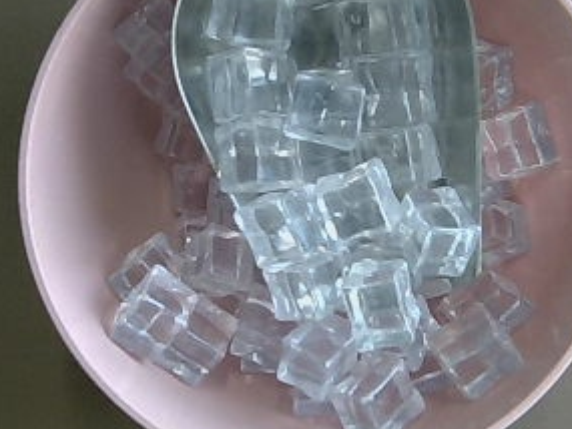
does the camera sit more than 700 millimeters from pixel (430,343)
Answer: no
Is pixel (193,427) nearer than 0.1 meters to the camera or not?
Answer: no
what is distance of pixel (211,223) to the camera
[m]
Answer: 0.355 meters
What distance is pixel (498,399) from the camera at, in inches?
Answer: 12.3 inches
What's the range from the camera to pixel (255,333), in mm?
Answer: 337 millimeters
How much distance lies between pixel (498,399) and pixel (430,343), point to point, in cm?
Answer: 3.0 centimeters
